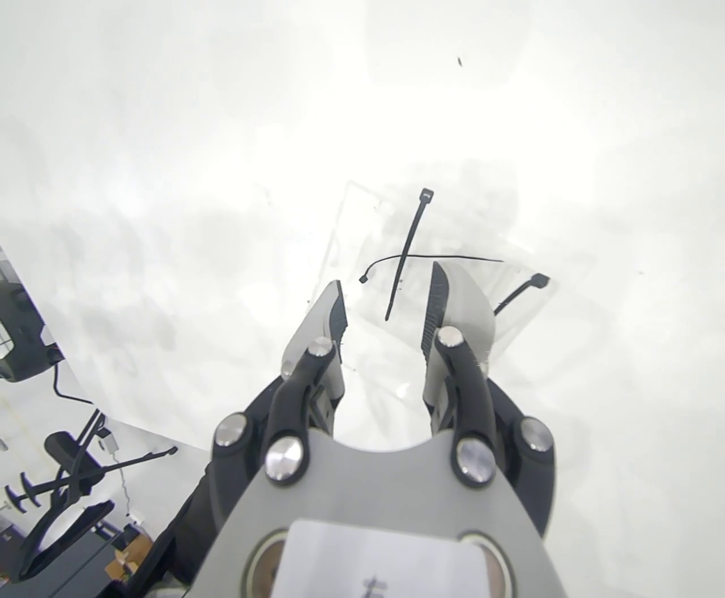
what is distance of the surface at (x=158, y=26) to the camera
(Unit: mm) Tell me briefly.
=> 163mm from the camera.
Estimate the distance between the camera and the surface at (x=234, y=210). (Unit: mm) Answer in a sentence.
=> The surface at (x=234, y=210) sits about 187mm away.
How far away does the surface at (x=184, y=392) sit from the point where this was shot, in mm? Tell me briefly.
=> Estimated at 290mm.
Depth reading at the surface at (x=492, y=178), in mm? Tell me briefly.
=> Depth: 127mm.
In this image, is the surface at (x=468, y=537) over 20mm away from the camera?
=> yes
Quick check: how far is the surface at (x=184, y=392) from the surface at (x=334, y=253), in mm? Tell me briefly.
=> Estimated: 273mm.
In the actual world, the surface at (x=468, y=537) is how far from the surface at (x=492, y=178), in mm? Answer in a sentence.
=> The distance is about 133mm.
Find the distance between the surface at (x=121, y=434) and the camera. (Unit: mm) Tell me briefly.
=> 2405mm.
